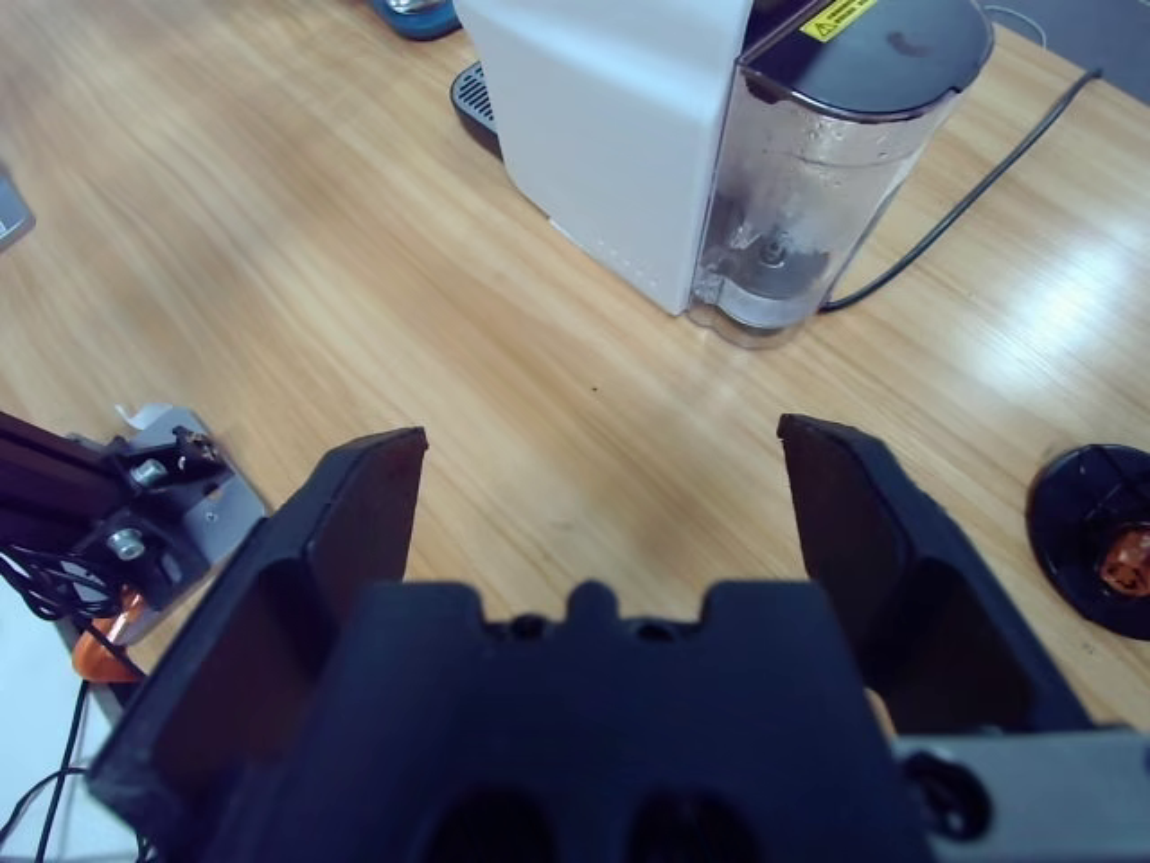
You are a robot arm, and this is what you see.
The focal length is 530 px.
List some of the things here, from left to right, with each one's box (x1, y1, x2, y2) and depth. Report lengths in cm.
white coffee machine: [453, 0, 992, 343]; 24.0 cm
blue round object: [1026, 444, 1150, 640]; 29.3 cm

